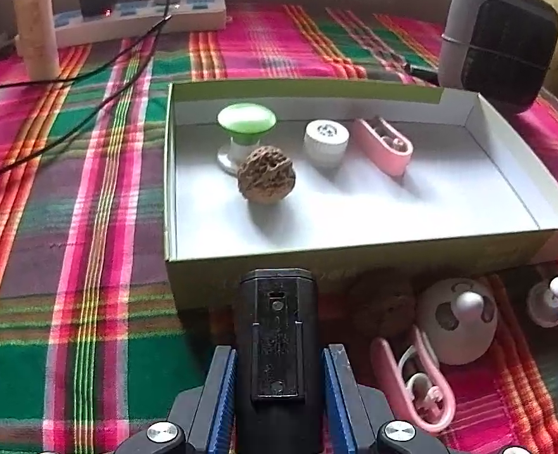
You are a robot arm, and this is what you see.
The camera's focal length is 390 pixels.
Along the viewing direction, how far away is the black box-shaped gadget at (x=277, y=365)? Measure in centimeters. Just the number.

10.5

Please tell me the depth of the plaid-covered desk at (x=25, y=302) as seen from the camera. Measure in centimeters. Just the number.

15.9

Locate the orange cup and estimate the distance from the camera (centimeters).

orange cup not found

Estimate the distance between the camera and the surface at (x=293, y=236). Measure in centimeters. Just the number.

20.1

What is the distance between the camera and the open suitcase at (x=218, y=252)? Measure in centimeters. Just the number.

open suitcase not visible

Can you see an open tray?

yep

